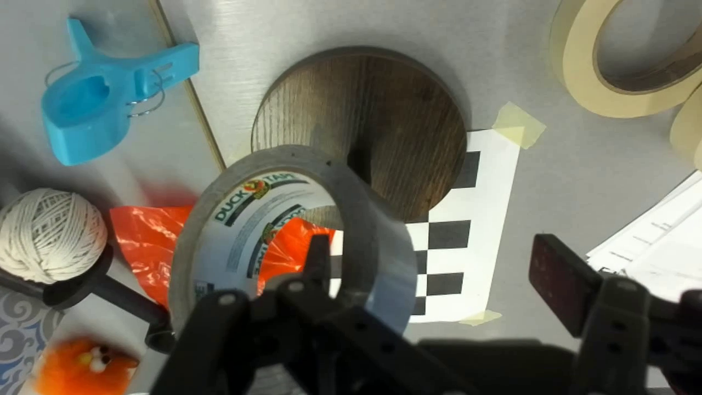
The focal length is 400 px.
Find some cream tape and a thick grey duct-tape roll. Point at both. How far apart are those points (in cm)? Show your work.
Cream tape: at (515, 125), depth ≈ 31.7 cm
Thick grey duct-tape roll: at (286, 180), depth ≈ 18.0 cm
Difference across the image ≈ 16.6 cm
Depth difference = 31.7 − 18.0 = 13.7 cm
Distance = √(difference across the image² + depth difference²) = √(16.6² + 13.7²) = 21.5 cm
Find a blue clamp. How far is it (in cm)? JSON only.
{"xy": [91, 97], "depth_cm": 21.9}
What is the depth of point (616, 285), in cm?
11.6
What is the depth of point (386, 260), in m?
0.154
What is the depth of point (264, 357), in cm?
11.5
